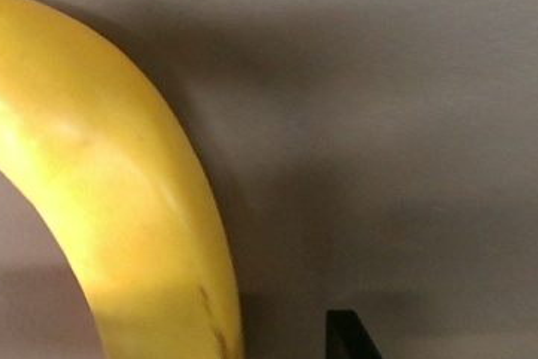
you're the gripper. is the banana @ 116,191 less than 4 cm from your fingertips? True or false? False.
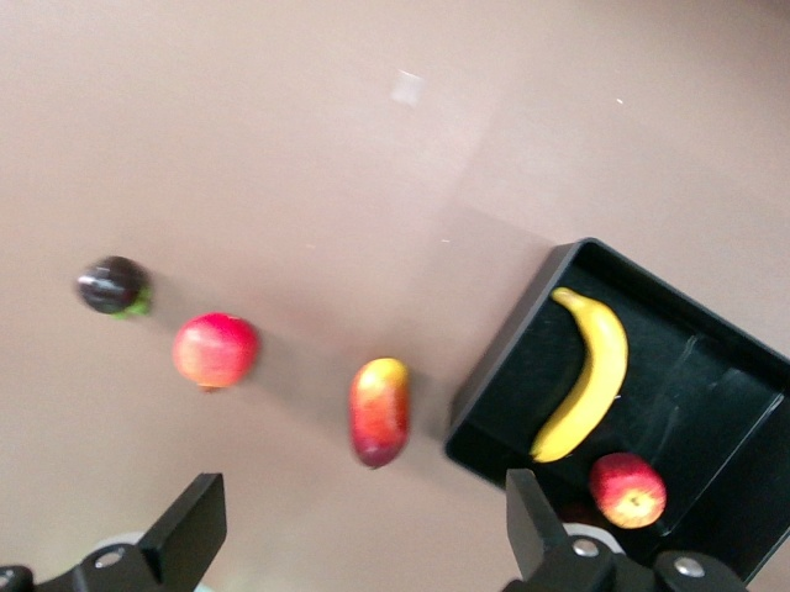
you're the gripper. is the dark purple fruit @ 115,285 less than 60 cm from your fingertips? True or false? True.
